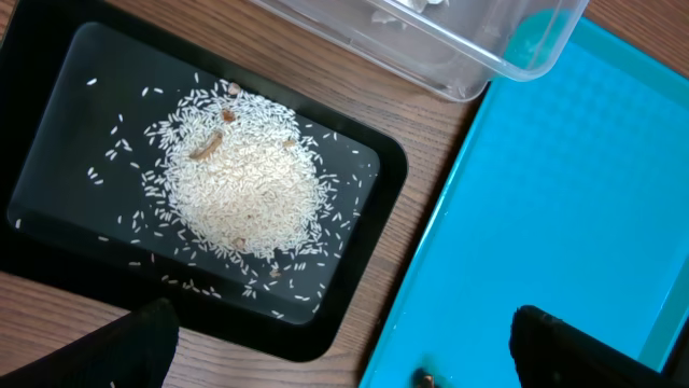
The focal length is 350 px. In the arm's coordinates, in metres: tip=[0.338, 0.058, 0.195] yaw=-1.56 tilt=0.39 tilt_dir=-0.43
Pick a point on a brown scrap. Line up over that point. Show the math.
Brown scrap: pixel (201, 152)
Where the gripper would land: (302, 210)
Gap right in the image ~ -0.077 m
Gap up in the image ~ 0.047 m
Image right, in the arm's axes = (cos(yaw), sin(yaw)) = (cos(-1.56), sin(-1.56)) = (0.011, -1.000)
Image up, in the arm's axes = (-sin(yaw), cos(yaw)) = (1.000, 0.011)
Move = gap right * image right + gap up * image up = -0.077 * (0.011, -1.000) + 0.047 * (1.000, 0.011) = (0.046, 0.078) m
New position = tip + move = (0.338, 0.058) + (0.046, 0.078) = (0.384, 0.136) m
Length of the move = sqrt(0.046**2 + 0.078**2) = 0.091 m
Lined up to begin with (within 0.02 m)? 0.091 >= 0.02, so no
